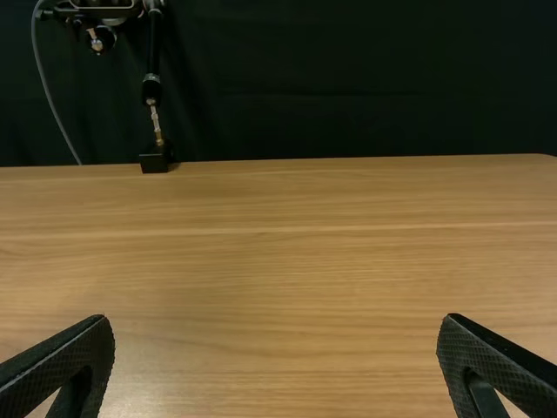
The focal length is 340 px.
The depth of the spot at 48,122 is 71 cm.
The camera depth at the spot at 24,348 is 28 cm.
From where the picture was taken, the spot at 22,207 is about 50 cm away.
Relative to the camera, the spot at 458,76 is deeper than the spot at 52,218 by 17 cm.
For the spot at 458,221 versus the spot at 224,126, the deeper object is the spot at 224,126.
